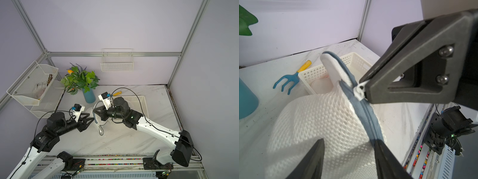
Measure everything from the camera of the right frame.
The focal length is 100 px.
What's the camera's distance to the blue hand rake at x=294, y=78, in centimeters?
Depth: 43.6cm.
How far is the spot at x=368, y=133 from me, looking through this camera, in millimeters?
About 86mm.
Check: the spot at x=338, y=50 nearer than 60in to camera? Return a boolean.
true
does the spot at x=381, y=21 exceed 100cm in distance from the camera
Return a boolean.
false
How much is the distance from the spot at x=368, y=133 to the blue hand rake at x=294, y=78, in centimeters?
Estimated: 47.0cm.
